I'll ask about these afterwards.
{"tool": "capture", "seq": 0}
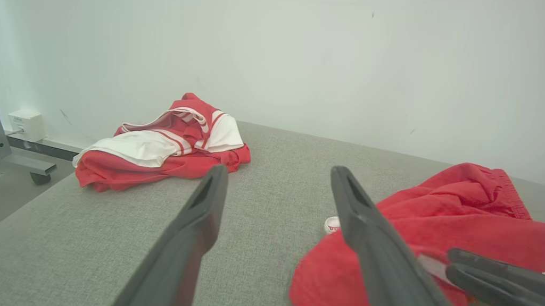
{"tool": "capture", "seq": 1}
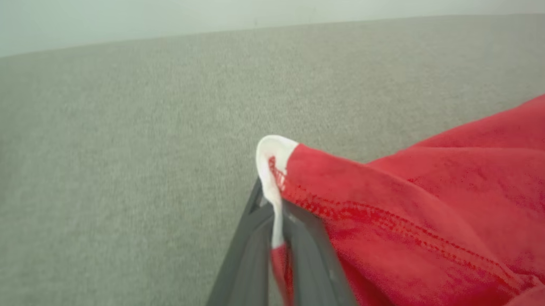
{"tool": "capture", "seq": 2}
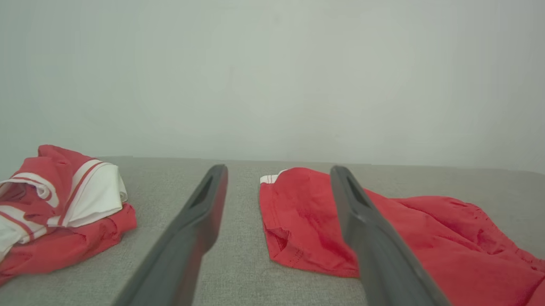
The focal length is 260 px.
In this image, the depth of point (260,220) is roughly 30.7 cm.
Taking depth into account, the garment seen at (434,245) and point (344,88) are 44.0 cm apart.
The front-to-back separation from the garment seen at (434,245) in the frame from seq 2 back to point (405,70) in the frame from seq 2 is 36.6 cm.
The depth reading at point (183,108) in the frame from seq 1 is 18.9 cm.
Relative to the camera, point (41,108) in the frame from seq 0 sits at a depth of 83.2 cm.
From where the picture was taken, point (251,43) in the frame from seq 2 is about 55.5 cm away.
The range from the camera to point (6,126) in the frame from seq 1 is 17.4 cm.
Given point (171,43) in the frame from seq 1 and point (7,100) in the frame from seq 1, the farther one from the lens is point (171,43) in the frame from seq 1.
